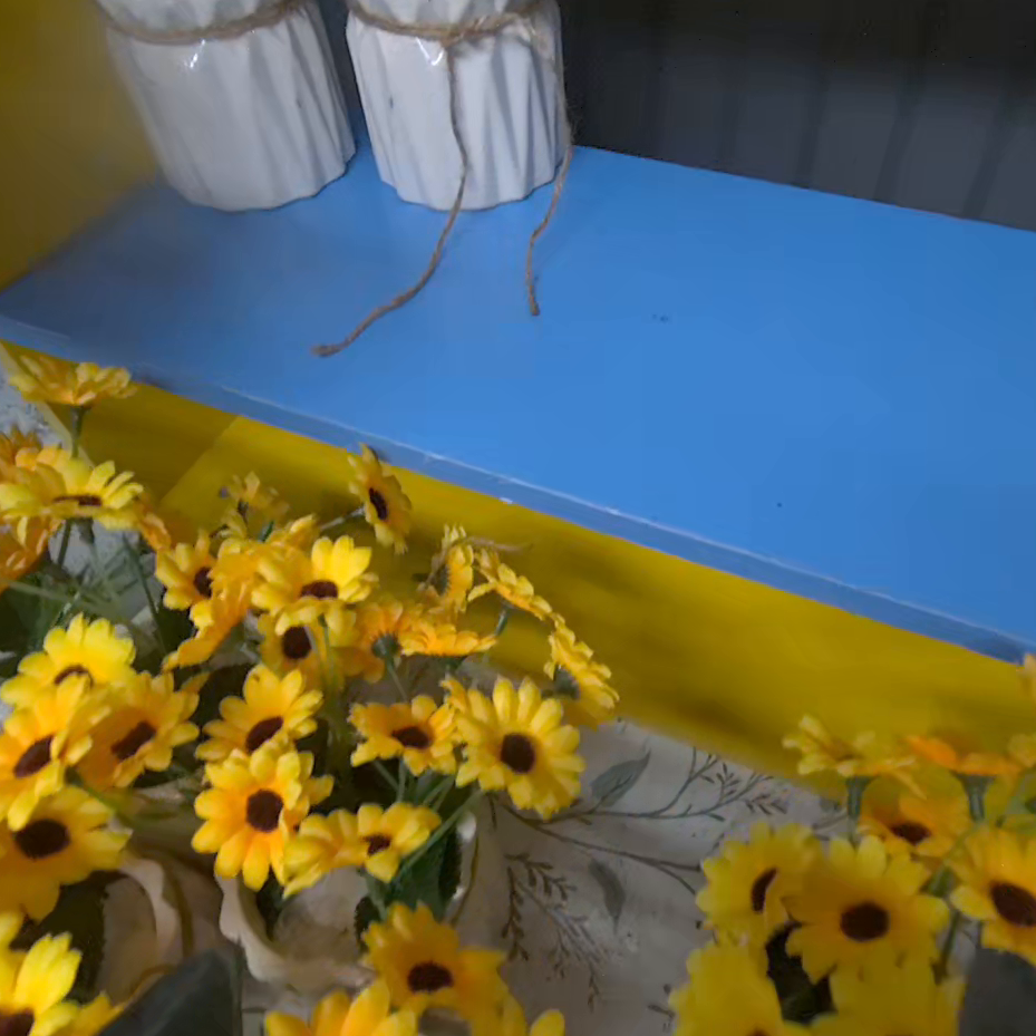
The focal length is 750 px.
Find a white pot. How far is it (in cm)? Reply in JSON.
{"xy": [235, 96], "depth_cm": 31.9}
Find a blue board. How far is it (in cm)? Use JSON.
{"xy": [935, 422], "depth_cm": 27.6}
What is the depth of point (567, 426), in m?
0.275
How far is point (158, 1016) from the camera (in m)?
0.081
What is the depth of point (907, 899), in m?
0.183
